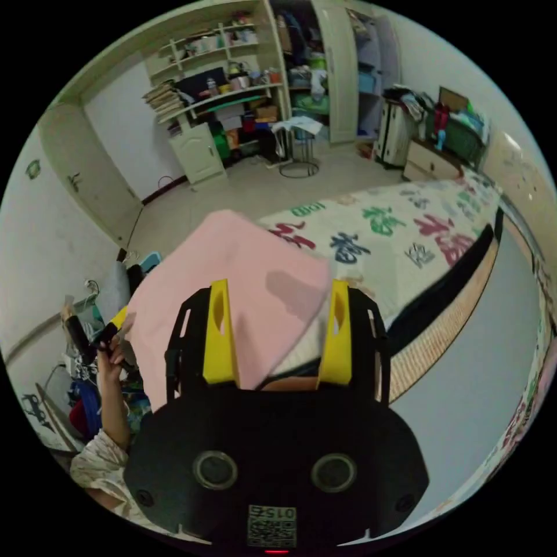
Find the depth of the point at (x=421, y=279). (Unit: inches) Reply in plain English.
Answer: Looking through the camera, the point at (x=421, y=279) is about 11.1in away.
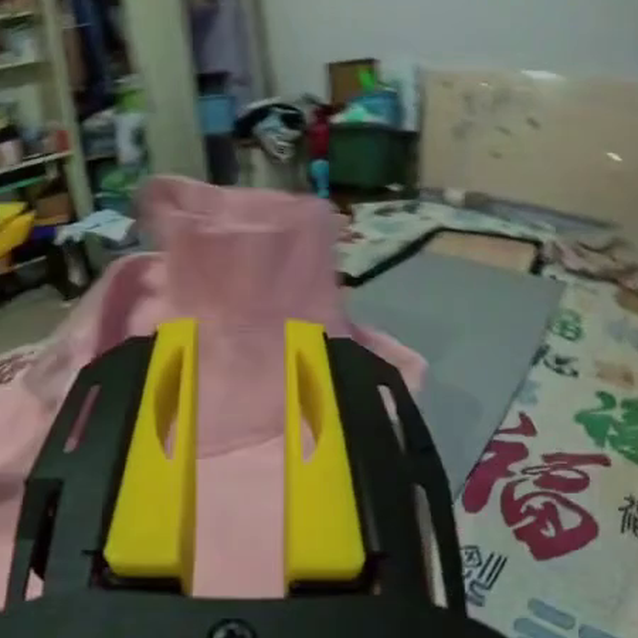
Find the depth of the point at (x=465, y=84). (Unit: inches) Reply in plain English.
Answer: Looking through the camera, the point at (x=465, y=84) is about 82.3in away.
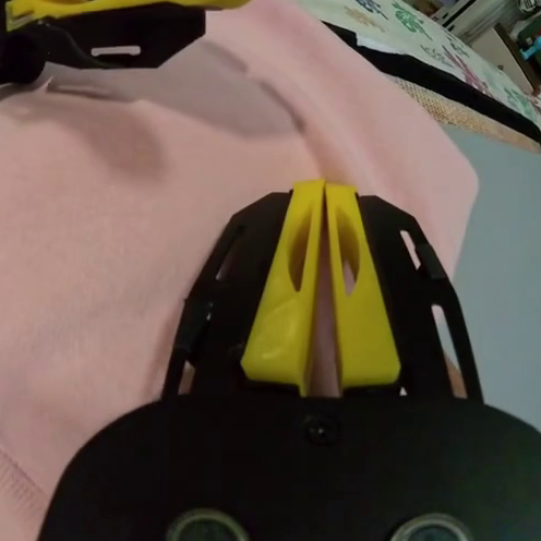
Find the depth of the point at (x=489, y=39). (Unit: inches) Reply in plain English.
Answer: Looking through the camera, the point at (x=489, y=39) is about 55.4in away.
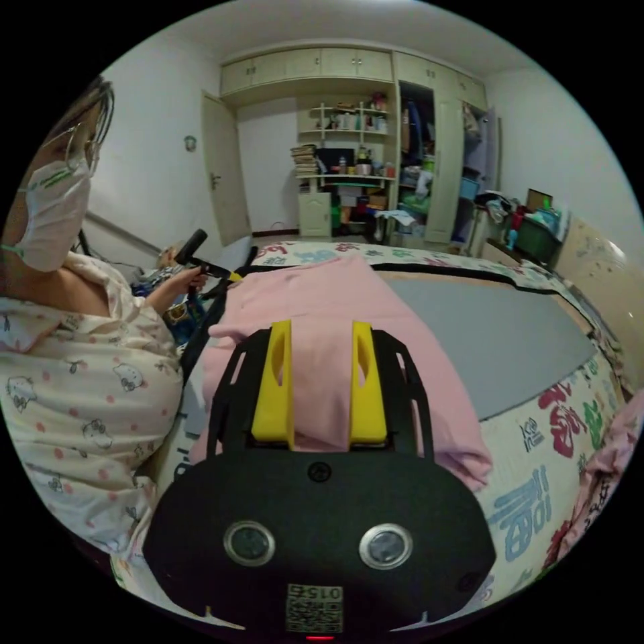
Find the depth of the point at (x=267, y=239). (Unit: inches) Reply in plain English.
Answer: Looking through the camera, the point at (x=267, y=239) is about 131.0in away.
